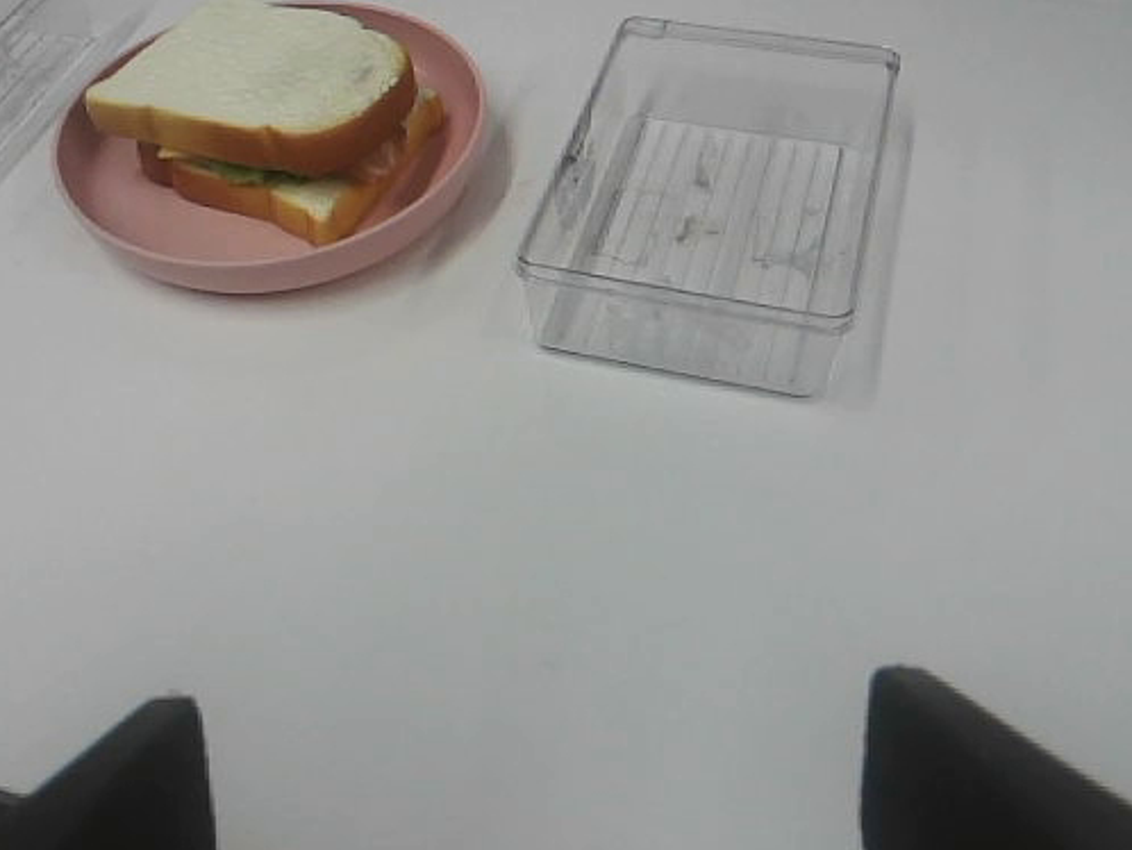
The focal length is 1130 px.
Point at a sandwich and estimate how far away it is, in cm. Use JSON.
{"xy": [283, 114], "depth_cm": 50.1}
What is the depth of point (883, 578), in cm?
40.5
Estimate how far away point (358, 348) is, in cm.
48.8
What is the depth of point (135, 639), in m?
0.400
